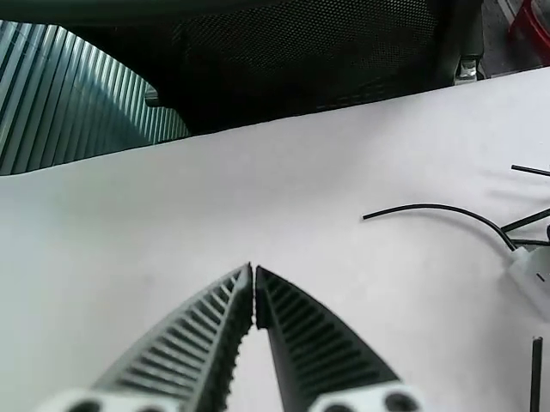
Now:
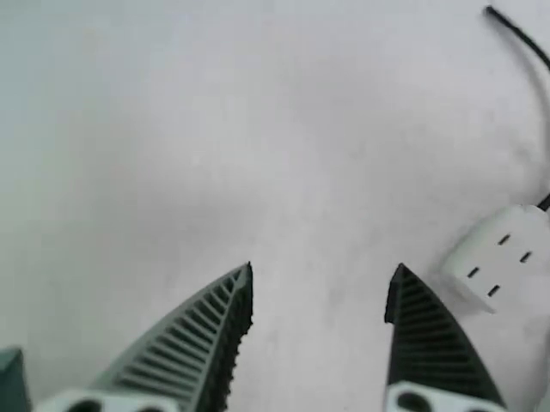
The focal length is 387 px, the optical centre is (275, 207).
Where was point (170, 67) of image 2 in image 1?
hidden
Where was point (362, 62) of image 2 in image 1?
hidden
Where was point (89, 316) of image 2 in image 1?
out of view
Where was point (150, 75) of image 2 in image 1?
hidden
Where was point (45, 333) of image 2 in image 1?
out of view
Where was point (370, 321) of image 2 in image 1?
out of view
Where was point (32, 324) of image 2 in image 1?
out of view
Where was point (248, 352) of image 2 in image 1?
out of view
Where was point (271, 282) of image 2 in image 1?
out of view
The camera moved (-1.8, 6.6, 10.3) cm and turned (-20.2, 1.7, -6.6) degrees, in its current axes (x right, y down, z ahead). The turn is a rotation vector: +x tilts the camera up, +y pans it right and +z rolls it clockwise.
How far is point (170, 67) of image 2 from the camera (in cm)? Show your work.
Same point in image 1: hidden, so can't triangulate
Estimated depth ≈ 24.3 cm
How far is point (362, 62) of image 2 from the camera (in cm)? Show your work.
Same point in image 1: hidden, so can't triangulate
Estimated depth ≈ 22.3 cm
